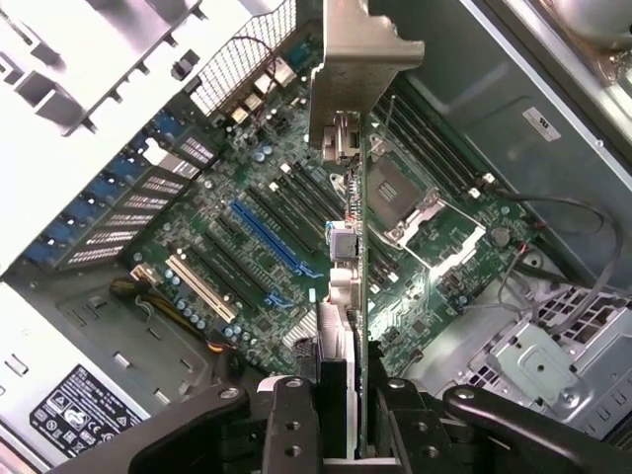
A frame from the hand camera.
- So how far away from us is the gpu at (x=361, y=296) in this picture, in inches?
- About 5.0 in.
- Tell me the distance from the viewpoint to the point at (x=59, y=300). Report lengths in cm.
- About 26.7 cm.
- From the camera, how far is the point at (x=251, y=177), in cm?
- About 38.5 cm.
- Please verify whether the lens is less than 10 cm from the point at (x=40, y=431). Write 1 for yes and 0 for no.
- 0
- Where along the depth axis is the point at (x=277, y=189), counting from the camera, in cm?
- About 36.8 cm.
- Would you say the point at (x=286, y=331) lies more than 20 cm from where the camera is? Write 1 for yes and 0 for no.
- 1
